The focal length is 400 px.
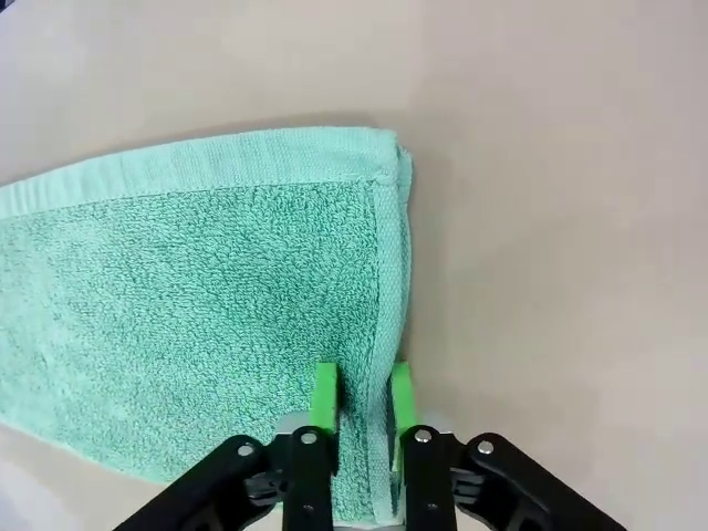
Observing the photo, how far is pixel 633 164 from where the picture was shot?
0.117 metres

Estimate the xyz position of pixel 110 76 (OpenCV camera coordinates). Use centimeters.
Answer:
(-10.5, -8.3, 13.5)

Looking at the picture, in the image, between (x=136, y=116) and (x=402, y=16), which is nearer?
(x=402, y=16)

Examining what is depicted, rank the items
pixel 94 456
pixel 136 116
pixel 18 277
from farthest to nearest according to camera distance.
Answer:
1. pixel 94 456
2. pixel 18 277
3. pixel 136 116

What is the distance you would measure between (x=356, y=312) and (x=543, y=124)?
9.2 cm

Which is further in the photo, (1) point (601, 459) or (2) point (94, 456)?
(2) point (94, 456)

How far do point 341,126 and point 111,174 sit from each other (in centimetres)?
9.9

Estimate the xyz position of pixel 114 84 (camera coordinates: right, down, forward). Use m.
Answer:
(-0.103, -0.079, 0.136)

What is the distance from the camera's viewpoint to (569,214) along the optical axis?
0.127 meters

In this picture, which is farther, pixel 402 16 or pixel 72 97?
pixel 72 97

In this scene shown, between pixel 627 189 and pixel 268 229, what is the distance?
0.433ft

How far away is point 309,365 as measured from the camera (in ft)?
0.479

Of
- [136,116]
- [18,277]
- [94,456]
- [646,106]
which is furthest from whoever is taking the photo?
[94,456]

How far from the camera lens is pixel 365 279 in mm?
136

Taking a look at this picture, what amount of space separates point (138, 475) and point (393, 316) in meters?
0.180

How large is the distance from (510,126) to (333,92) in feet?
0.200

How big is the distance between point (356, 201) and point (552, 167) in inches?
2.71

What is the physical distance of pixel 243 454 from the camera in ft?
0.300

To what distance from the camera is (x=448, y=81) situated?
0.121m

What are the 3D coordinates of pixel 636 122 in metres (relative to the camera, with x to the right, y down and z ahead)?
(0.102, -0.054, 0.113)

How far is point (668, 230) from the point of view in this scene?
4.76 inches

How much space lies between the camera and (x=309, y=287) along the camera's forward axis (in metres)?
0.141

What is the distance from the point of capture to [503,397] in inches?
5.94
